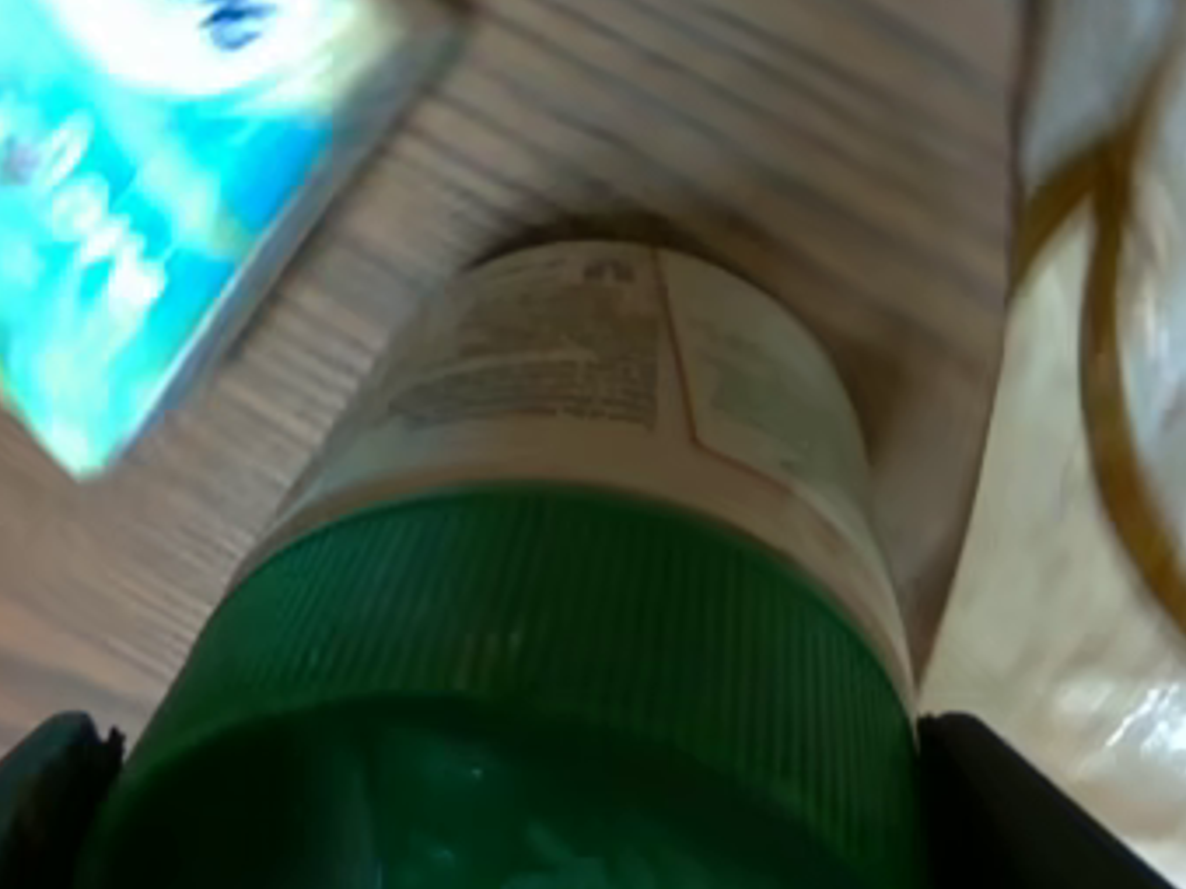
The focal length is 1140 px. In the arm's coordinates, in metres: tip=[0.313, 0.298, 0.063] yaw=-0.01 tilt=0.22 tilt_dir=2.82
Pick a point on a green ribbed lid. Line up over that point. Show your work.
Green ribbed lid: at (561, 610)
Where the gripper would land: (654, 440)
Gap right in the picture ~ 0.004 m
Gap up in the picture ~ 0.025 m, after correcting for the viewing angle (in raw pixels, the point is below the landing spot)
Picture right, in the arm's axes = (cos(yaw), sin(yaw)) = (cos(-0.01), sin(-0.01)) = (1.000, -0.010)
Picture up, in the arm's axes = (-sin(yaw), cos(yaw)) = (0.010, 1.000)
Move = gap right * picture right + gap up * picture up = 0.004 * (1.000, -0.010) + 0.025 * (0.010, 1.000) = (0.004, 0.025) m
Goal = tip + move = (0.313, 0.298) + (0.004, 0.025) = (0.317, 0.323) m
Distance to move = sqrt(0.004**2 + 0.025**2) = 0.025 m
Lined up to begin with (within 0.02 m)? 0.025 >= 0.02, so no
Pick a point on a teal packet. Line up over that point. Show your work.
Teal packet: at (162, 54)
Where the gripper would land: (654, 440)
Gap right in the picture ~ -0.053 m
Gap up in the picture ~ 0.053 m
Picture right, in the arm's axes = (cos(yaw), sin(yaw)) = (cos(-0.01), sin(-0.01)) = (1.000, -0.010)
Picture up, in the arm's axes = (-sin(yaw), cos(yaw)) = (0.010, 1.000)
Move = gap right * picture right + gap up * picture up = -0.053 * (1.000, -0.010) + 0.053 * (0.010, 1.000) = (-0.052, 0.054) m
Goal = tip + move = (0.313, 0.298) + (-0.052, 0.054) = (0.261, 0.352) m
Distance to move = sqrt((-0.052)**2 + 0.054**2) = 0.075 m
Lined up to begin with (within 0.02 m)? 0.075 >= 0.02, so no
